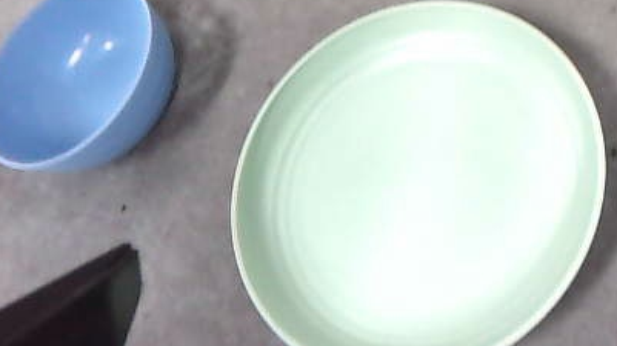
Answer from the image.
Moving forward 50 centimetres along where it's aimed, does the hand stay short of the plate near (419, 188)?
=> No
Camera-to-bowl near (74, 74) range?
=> 49.4 centimetres
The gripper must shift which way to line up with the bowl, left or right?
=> Left
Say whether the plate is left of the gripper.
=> No
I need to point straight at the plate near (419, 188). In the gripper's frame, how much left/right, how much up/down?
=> Right by 1.3 centimetres / down by 10.4 centimetres
